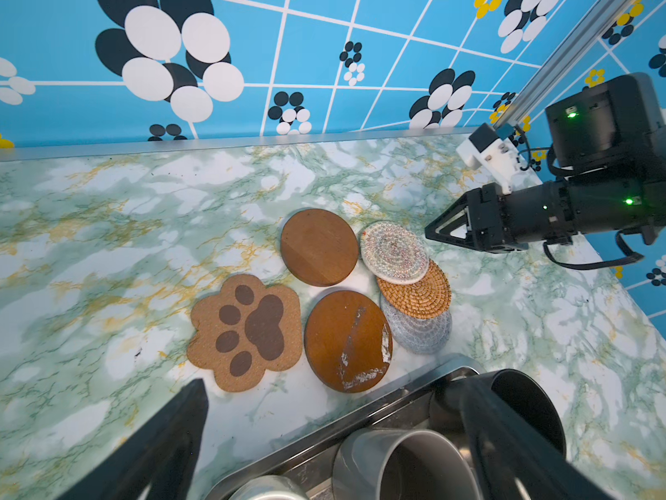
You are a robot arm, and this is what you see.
* **estimated depth of the point at column 586, row 156:** 25.4 centimeters.
* **the tan rattan round seen at column 416, row 293–the point at column 586, row 156 distance:** 22.5 centimeters.
* **spatial distance the point at column 657, row 259 to the point at column 215, row 482:** 78.5 centimeters.
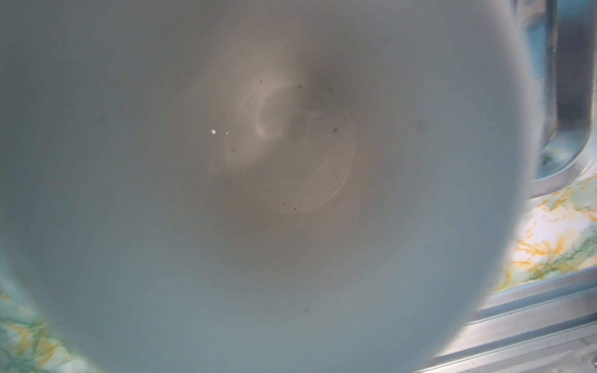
* **estimated depth of the point at column 464, row 339:** 15.7 centimeters.
* **the point at column 542, row 57–the point at column 293, row 280 distance:** 17.2 centimeters.
* **spatial distance the point at column 560, row 260 to the point at column 549, row 246:** 1.6 centimeters.
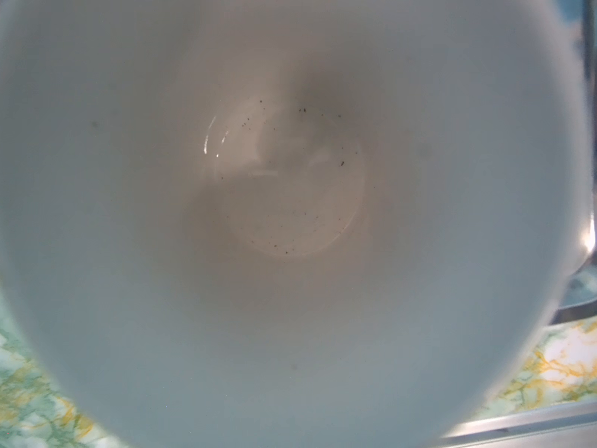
* **estimated depth of the point at column 303, row 338:** 8.3 centimeters.
* **the point at column 279, row 389–the point at column 303, row 338 distance:** 1.6 centimeters.
* **spatial distance the point at column 303, row 367 to the point at column 548, row 286:** 6.2 centimeters.
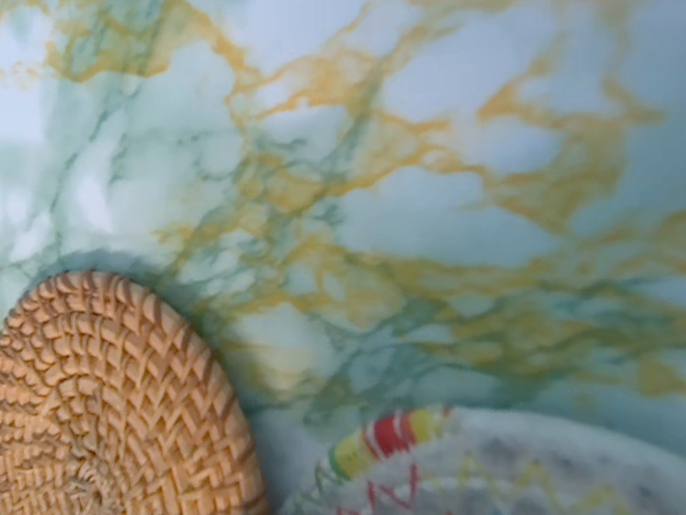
* **estimated depth of the rattan coaster seen at column 115, row 467:** 10.6 centimeters.
* **the rattan coaster seen at column 115, row 467–the point at column 567, row 410 distance:** 9.7 centimeters.
* **spatial distance the point at column 97, row 310 to the point at column 255, row 164:** 5.3 centimeters.
